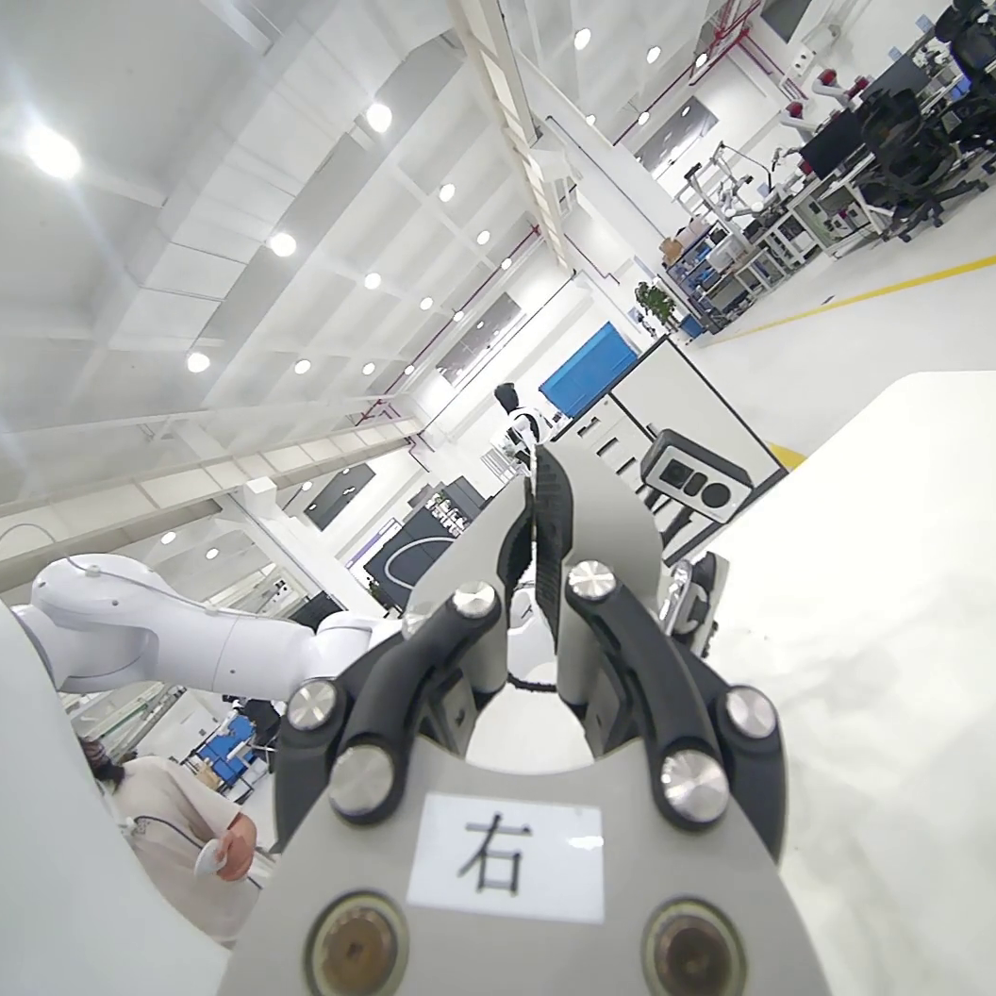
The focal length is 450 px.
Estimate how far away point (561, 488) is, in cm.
10.6
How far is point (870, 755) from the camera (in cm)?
26.0
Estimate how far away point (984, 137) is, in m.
3.03
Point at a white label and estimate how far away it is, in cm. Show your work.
Location: (484, 855)
Endpoints: (416, 850), (601, 866)
Span in pixels = √((601 − 416)² + (866 − 850)²) = 186 px
Actual span ≈ 2.2 cm
Depth = focal length × actual span / span in pixels = 450 × 2.2 / 186 = 5.3 cm
